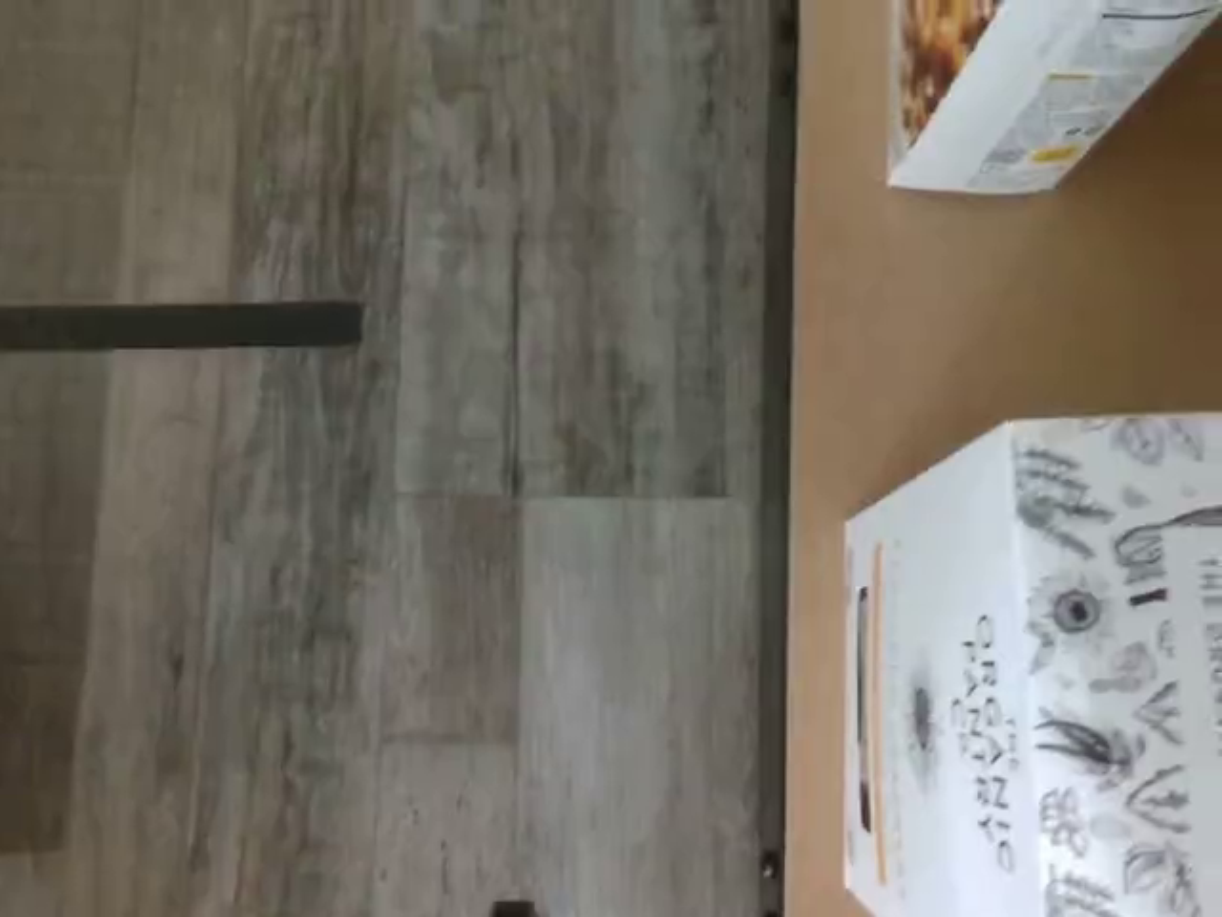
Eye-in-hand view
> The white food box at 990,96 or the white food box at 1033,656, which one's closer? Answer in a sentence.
The white food box at 1033,656 is closer to the camera.
